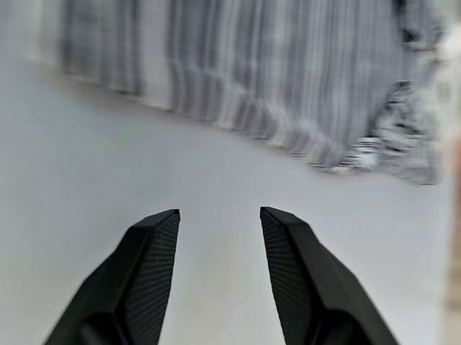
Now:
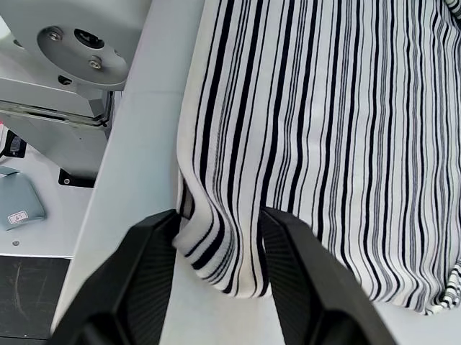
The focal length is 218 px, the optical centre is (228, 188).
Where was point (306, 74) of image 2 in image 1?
out of view
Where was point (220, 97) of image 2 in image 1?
out of view
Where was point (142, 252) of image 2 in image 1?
on the gripper
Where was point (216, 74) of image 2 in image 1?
out of view
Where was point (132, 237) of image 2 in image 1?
on the gripper
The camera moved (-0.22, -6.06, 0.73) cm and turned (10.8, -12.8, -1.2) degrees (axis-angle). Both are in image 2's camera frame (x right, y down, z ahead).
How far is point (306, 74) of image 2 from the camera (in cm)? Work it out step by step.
In image 1: out of view, so can't triangulate
Depth by eye ≈ 13.1 cm
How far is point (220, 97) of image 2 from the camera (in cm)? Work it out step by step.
In image 1: out of view, so can't triangulate
Depth by eye ≈ 11.3 cm
